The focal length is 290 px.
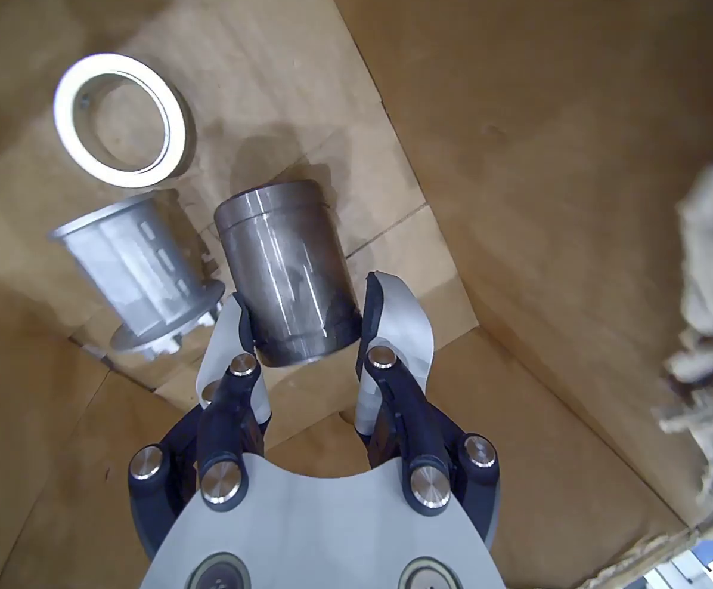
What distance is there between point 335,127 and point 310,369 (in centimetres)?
15.8

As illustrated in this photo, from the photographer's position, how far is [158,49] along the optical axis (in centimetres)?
10.1

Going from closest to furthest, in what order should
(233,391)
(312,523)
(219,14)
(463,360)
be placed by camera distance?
(312,523), (233,391), (219,14), (463,360)

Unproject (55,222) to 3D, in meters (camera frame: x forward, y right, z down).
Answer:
(0.120, -0.143, -0.034)

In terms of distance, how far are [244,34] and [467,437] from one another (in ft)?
0.542

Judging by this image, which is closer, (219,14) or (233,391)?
(233,391)

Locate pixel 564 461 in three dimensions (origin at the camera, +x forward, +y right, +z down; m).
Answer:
(0.146, 0.106, 0.086)

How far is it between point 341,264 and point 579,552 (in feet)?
0.548

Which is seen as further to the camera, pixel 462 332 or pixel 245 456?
pixel 462 332

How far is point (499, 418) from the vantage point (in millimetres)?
175

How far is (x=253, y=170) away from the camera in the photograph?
134mm

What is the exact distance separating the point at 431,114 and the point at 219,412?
4.73 inches

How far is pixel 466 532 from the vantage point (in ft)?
0.180

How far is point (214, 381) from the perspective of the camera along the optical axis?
8.3 centimetres

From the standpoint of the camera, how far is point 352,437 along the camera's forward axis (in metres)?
0.215

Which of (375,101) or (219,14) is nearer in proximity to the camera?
(219,14)

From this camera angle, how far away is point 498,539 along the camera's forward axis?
0.457 ft

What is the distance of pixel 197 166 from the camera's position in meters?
0.126

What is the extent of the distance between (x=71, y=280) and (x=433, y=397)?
8.99 inches

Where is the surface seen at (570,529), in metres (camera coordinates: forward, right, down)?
(0.129, 0.100, 0.109)

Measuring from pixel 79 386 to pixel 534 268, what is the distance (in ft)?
0.775

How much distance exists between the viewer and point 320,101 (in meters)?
0.127

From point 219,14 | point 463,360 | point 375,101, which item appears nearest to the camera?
point 219,14
